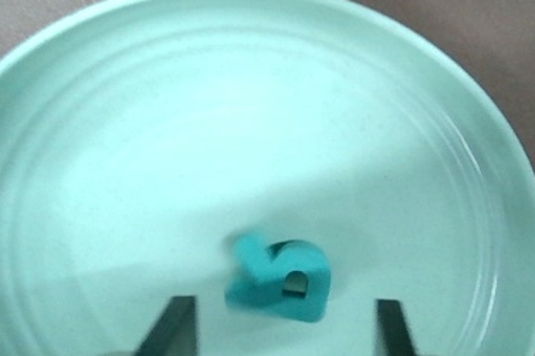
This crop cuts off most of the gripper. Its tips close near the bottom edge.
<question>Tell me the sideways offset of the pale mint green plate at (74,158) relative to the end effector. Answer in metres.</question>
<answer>The side offset from the fingertips to the pale mint green plate at (74,158) works out to 0.070 metres left.</answer>
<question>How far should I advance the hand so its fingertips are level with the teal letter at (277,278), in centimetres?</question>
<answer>Counting only the direction the gripper points, the teal letter at (277,278) is ahead of the jaw tips by 2.2 centimetres.</answer>
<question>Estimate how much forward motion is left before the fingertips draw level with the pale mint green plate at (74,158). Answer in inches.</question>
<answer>In the pointing direction, the distance still to close between the jaws and the pale mint green plate at (74,158) is 0.8 inches.</answer>
